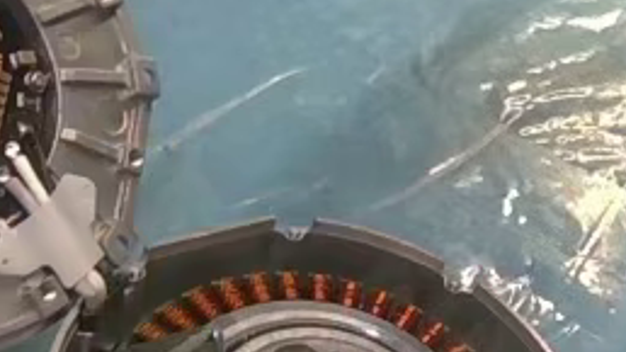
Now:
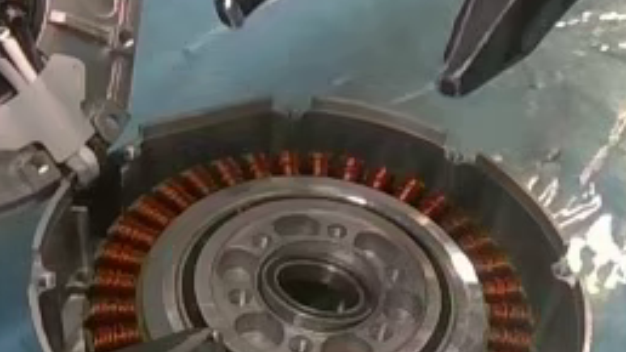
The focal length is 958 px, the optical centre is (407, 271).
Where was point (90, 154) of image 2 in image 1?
[99, 277]
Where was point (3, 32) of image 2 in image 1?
[13, 149]
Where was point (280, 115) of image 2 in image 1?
[281, 236]
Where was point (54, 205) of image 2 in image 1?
[63, 334]
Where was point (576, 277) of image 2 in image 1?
out of view
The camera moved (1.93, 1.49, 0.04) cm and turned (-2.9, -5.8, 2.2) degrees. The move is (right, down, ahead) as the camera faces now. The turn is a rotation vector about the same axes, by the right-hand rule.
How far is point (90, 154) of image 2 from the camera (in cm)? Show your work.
Match in image 1: (99, 277)
Lens distortion: small
With the camera's turn undone = (99, 277) rotated by (2.9, 5.8, -2.2) degrees = (202, 239)
Parallax in x = 202 - 90 = 112 px
Pixels from centre = 202 - 407 = -205 px
Depth = (focal length * move right - pixels from centre * move ahead) / parallax = (958 * 1.93 - (-205) * 0.04) / 112 = (1848.94 - (-8.2)) / 112 = 1857.14 / 112 = 16.6 cm
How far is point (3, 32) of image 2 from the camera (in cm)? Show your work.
Match in image 1: (13, 149)
Lens distortion: small
With the camera's turn undone = (13, 149) rotated by (2.9, 5.8, -2.2) degrees = (115, 118)
Parallax in x = 115 - 3 = 112 px
Pixels from centre = 115 - 407 = -292 px
Depth = (focal length * move right - pixels from centre * move ahead) / parallax = (958 * 1.93 - (-292) * 0.04) / 112 = (1848.94 - (-11.68)) / 112 = 1860.62 / 112 = 16.6 cm
